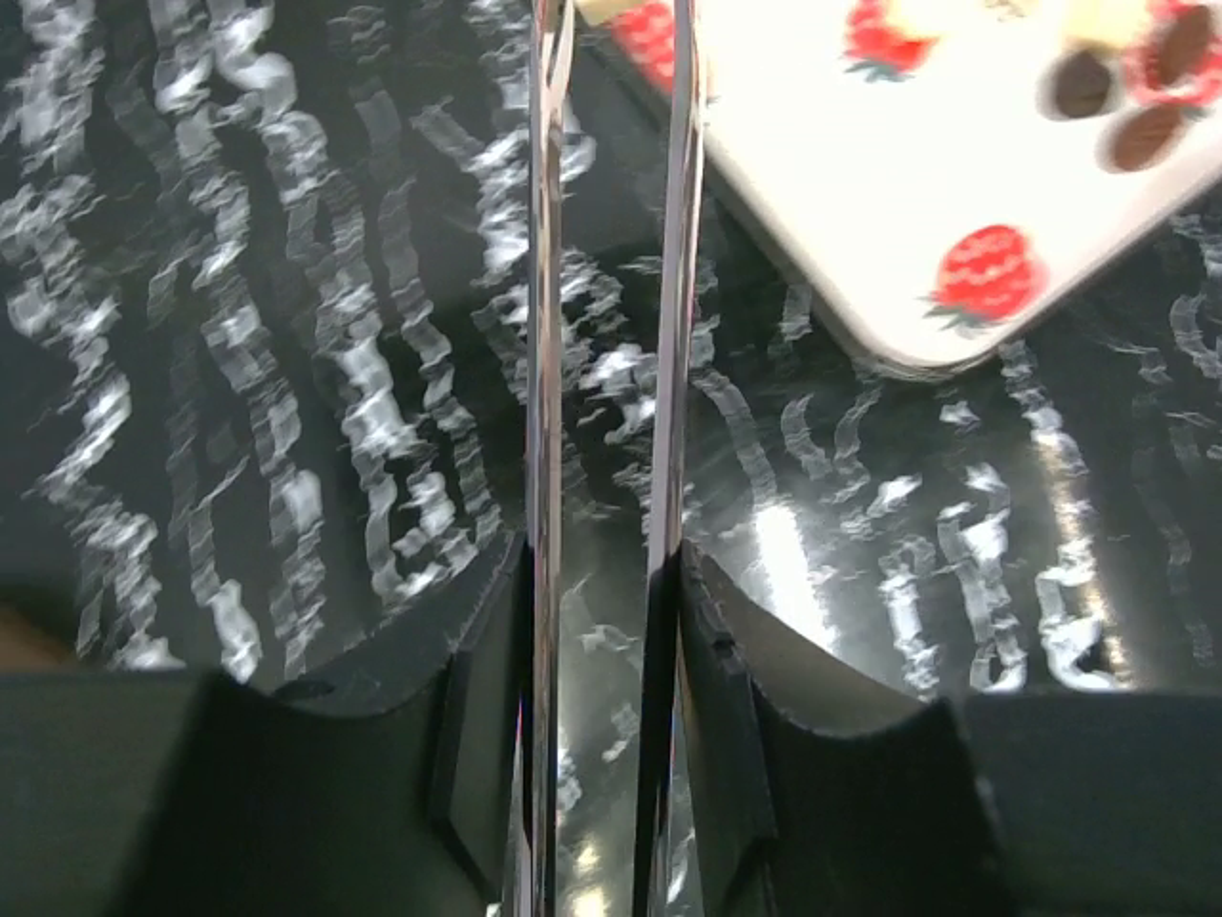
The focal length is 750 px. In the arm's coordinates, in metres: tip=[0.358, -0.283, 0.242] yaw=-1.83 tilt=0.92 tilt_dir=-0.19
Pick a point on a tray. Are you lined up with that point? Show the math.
Tray: pixel (909, 144)
Going straight down, the gripper lands at: (648, 525)
Error right in the picture ≈ 0.129 m
Error up in the picture ≈ 0.189 m
Picture right, in the arm's axes = (cos(yaw), sin(yaw)) = (cos(-1.83), sin(-1.83)) = (-0.256, -0.967)
Picture up, in the arm's axes = (-sin(yaw), cos(yaw)) = (0.967, -0.256)
Move = error right × picture right + error up × picture up = 0.129 × (-0.256, -0.967) + 0.189 × (0.967, -0.256) = (0.150, -0.173) m
Goal = tip + move = (0.358, -0.283) + (0.150, -0.173) = (0.508, -0.456) m
Length of the move = √(0.150² + (-0.173)²) = 0.229 m
Lined up (within 0.02 m)? 0.229 ≥ 0.02, so no
